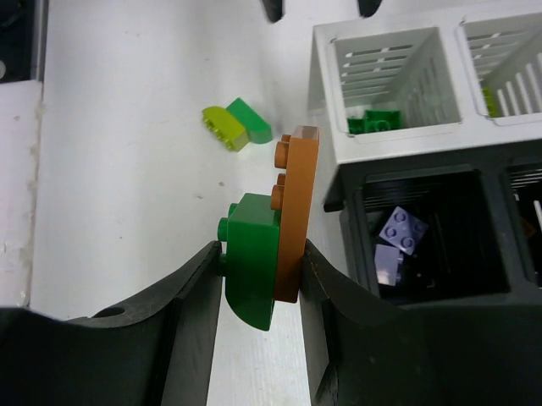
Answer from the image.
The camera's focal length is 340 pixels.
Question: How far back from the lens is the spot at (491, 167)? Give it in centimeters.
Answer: Approx. 20.9 cm.

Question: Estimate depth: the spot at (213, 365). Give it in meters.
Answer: Approx. 0.315 m.

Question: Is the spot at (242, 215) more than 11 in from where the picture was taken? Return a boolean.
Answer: False

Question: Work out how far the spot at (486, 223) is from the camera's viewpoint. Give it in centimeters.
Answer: Approx. 20.5 cm.

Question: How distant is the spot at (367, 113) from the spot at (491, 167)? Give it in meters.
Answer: Approx. 0.135 m.

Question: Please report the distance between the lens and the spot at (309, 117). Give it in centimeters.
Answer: Approx. 36.4 cm.

